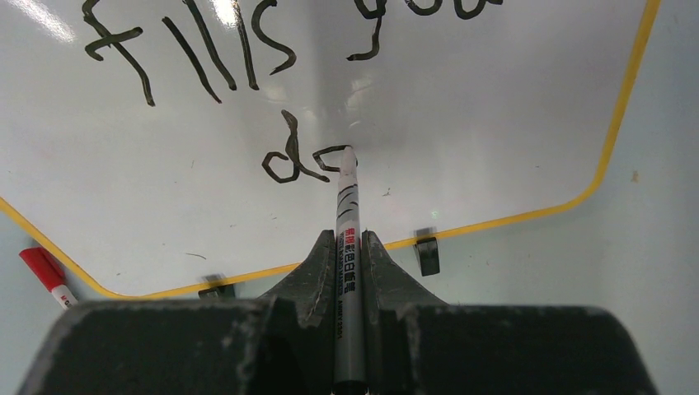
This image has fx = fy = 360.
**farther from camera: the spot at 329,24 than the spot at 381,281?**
yes

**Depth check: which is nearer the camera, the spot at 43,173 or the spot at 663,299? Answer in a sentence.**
Comparing the spot at 43,173 with the spot at 663,299, the nearer to the camera is the spot at 43,173.

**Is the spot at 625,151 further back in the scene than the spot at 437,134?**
yes

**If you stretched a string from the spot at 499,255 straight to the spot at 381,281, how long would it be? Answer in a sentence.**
The actual distance between the spot at 499,255 and the spot at 381,281 is close to 19.8 cm.

